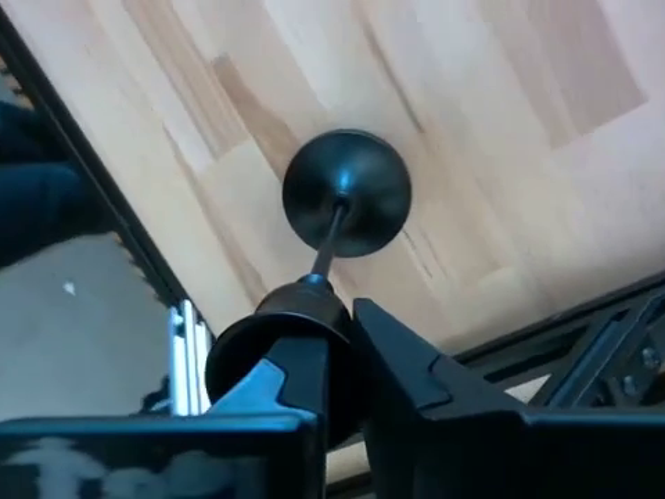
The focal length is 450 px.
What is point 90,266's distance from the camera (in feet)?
4.042

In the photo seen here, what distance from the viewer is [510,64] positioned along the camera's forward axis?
0.757 feet

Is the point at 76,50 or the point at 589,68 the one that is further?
the point at 76,50

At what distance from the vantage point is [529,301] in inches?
10.46

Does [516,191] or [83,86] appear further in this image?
[83,86]

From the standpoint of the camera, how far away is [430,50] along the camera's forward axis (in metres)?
0.236

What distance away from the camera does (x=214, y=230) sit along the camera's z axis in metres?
0.295

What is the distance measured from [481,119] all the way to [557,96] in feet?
0.122

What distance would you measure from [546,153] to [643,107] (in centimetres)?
4.6

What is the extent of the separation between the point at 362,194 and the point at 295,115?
6.7 centimetres

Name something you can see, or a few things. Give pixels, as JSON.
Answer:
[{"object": "slim black candlestick", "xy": [337, 207]}]

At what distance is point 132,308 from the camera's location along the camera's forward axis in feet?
4.051

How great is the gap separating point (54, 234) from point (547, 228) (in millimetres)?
684

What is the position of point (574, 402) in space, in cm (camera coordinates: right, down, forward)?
(10.2, 6.5, 19.5)

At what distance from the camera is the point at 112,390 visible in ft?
4.374

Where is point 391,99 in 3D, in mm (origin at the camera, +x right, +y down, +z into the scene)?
(32, -82, 247)

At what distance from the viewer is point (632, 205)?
0.239 meters

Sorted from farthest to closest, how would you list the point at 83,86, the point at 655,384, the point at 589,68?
the point at 83,86 > the point at 655,384 > the point at 589,68
